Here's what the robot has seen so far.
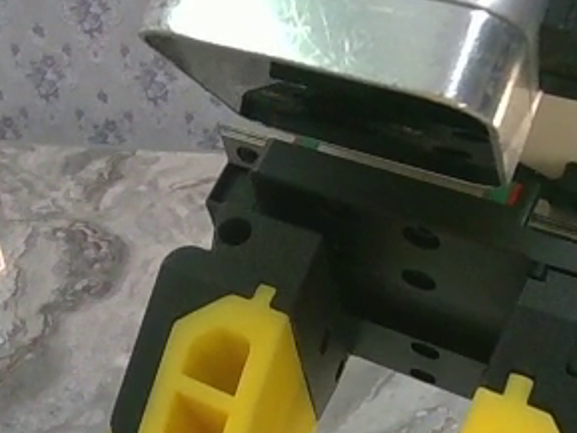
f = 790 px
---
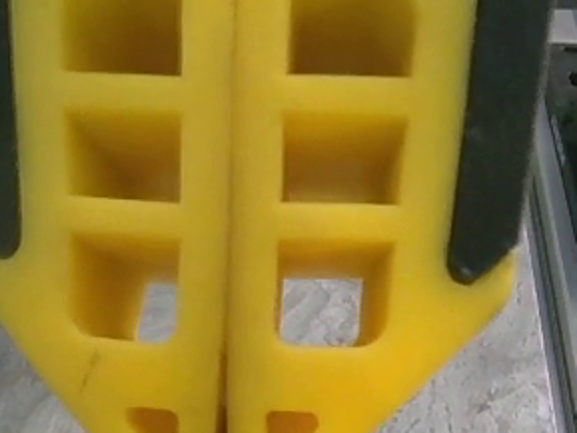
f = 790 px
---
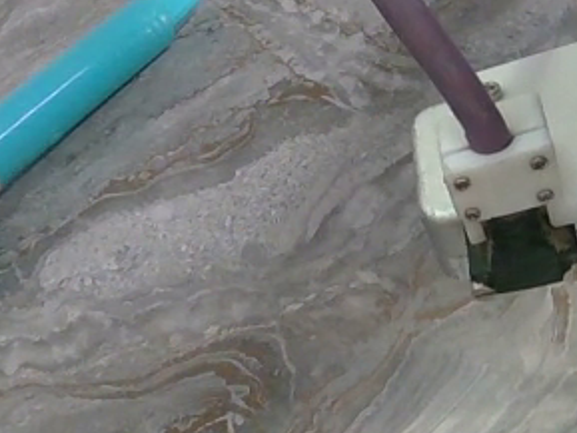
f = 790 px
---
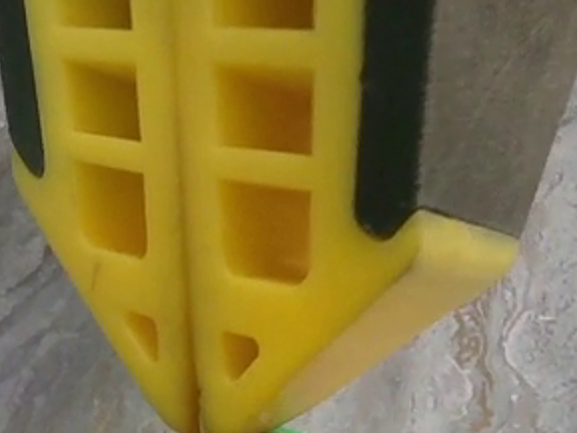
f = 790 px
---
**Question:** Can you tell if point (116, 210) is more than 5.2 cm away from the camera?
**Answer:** yes

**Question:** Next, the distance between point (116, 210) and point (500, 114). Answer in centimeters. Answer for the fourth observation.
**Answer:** 4.2

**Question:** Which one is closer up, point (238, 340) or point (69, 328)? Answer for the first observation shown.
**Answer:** point (238, 340)

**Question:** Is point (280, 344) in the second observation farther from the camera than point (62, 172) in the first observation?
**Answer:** no

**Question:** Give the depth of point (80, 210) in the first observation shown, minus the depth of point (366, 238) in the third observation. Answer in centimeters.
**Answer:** 25.8

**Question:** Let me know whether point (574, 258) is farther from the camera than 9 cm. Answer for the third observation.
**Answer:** yes

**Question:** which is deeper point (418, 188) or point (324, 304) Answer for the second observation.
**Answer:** point (324, 304)

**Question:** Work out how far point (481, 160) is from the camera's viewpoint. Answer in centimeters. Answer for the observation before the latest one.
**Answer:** 16.5

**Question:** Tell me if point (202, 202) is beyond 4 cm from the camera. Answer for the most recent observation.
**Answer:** yes

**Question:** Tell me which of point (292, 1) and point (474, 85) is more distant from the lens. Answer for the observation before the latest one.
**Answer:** point (292, 1)

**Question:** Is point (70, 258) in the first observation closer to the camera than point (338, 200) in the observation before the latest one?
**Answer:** no

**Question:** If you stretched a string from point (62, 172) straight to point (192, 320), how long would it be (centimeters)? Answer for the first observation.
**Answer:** 54.0

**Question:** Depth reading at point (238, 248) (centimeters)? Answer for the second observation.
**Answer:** 7.0

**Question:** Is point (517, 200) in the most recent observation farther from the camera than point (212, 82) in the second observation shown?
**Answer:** yes

